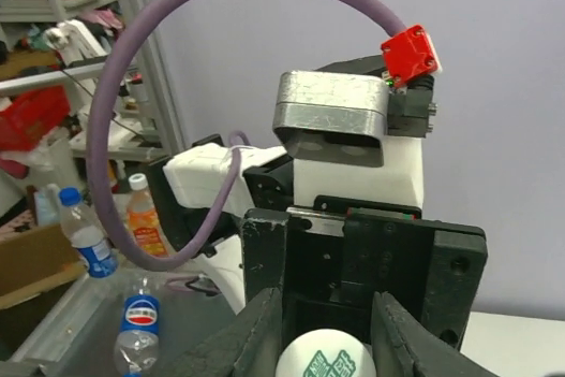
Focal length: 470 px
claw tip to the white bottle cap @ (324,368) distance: 2.6 centimeters
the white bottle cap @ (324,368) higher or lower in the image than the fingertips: lower
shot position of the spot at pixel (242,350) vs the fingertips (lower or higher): lower
